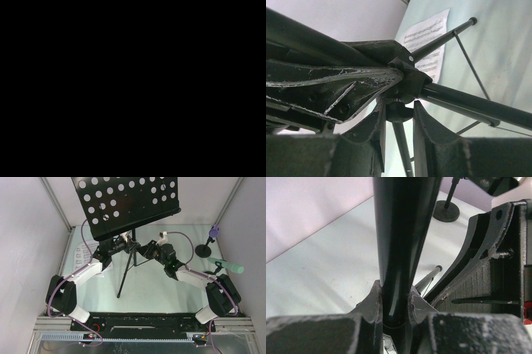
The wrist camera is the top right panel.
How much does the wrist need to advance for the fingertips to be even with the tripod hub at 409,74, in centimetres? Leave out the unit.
0.9
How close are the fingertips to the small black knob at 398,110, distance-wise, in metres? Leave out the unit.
0.012
